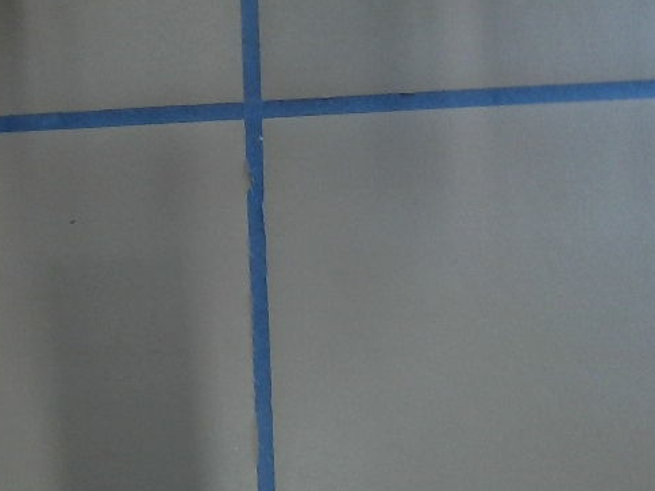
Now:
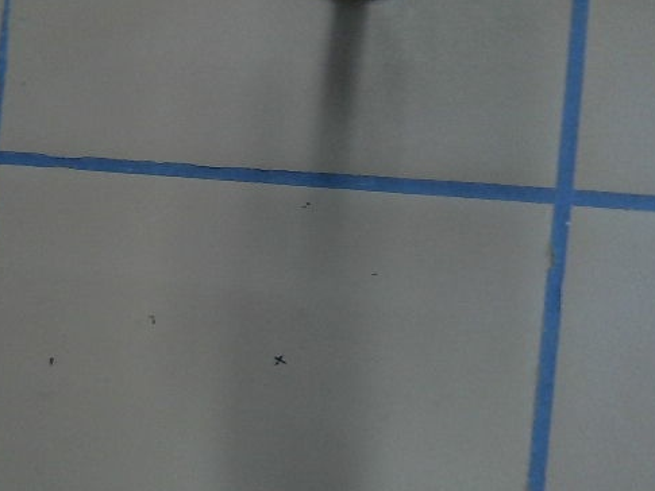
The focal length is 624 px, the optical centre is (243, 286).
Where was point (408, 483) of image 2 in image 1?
[137, 440]
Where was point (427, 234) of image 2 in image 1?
[120, 169]
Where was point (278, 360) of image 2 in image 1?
out of view
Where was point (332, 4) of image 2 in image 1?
out of view
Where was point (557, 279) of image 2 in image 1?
[257, 200]
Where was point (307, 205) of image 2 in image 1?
out of view
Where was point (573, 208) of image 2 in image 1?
[263, 121]
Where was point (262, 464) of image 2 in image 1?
out of view
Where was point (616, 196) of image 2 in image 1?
[305, 102]
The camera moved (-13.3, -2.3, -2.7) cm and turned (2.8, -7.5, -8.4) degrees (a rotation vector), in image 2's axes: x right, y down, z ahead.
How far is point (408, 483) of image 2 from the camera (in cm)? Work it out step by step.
In image 1: (137, 440)
Lens distortion: small
With the camera's turn undone = (137, 440) rotated by (-2.8, 7.5, 8.4) degrees = (195, 459)
Disparity in x = 195 - 408 = -213 px
Pixels from centre = 195 - 243 = -48 px
Depth = (focal length × move right - pixels from centre × move ahead) / disparity = (624 × (-13.3) - (-48) × (-2.7)) / (-213) = (-8299.2 - 129.6) / (-213) = -8428.8 / (-213) = 39.6 cm
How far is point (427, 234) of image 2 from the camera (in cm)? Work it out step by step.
In image 1: (120, 169)
Lens distortion: small
With the camera's turn undone = (120, 169) rotated by (-2.8, 7.5, 8.4) degrees = (219, 191)
Disparity in x = 219 - 427 = -208 px
Pixels from centre = 219 - 243 = -24 px
Depth = (focal length × move right - pixels from centre × move ahead) / disparity = (624 × (-13.3) - (-24) × (-2.7)) / (-208) = (-8299.2 - 64.8) / (-208) = -8364 / (-208) = 40.2 cm
